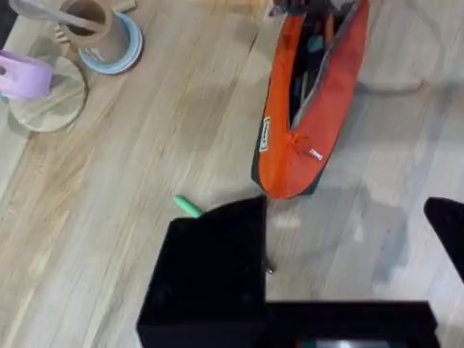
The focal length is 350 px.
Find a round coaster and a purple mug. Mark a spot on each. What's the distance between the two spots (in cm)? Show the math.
Round coaster: pixel (47, 114), depth ≈ 44.2 cm
Purple mug: pixel (23, 83), depth ≈ 34.5 cm
Offset across the image ≈ 3.9 cm
Depth offset = 44.2 − 34.5 = 9.7 cm
Straight-line distance = √(offset across the image² + depth offset²) = √(3.9² + 9.7²) = 10.5 cm
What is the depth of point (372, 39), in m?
0.431
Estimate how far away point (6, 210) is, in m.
0.439
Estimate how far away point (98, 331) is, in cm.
41.2
